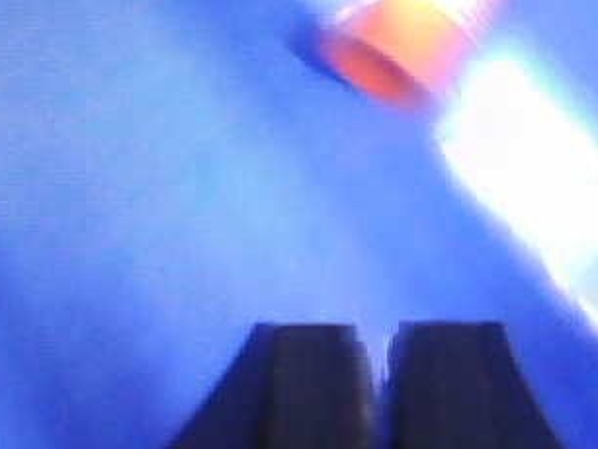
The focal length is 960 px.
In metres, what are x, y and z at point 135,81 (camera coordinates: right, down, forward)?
(-0.075, -0.066, 0.444)

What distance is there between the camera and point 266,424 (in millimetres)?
95

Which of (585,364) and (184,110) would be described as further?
(184,110)

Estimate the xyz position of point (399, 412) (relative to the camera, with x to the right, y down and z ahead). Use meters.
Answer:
(0.010, 0.018, 0.096)

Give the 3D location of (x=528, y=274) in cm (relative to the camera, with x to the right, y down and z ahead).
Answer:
(8.5, 1.8, 36.3)

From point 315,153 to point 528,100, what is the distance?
94 mm

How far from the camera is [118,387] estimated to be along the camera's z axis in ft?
1.230

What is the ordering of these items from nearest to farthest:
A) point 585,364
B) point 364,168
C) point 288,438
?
point 288,438, point 585,364, point 364,168

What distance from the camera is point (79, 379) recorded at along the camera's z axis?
1.236 feet

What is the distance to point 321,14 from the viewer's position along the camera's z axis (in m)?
0.435

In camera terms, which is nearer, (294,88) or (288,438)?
(288,438)

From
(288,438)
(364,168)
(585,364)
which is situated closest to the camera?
(288,438)

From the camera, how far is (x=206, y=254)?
0.394 m

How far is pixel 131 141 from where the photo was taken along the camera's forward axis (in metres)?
0.428

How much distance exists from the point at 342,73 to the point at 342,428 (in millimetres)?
326

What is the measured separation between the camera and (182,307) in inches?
15.25

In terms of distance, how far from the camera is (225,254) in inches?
15.43

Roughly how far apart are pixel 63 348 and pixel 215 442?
304 mm

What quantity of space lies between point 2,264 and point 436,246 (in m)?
0.175

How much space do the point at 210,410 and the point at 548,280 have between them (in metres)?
0.281

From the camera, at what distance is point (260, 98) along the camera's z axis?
0.426m

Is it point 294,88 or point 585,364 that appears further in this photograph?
point 294,88

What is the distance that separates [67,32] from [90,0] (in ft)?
0.065
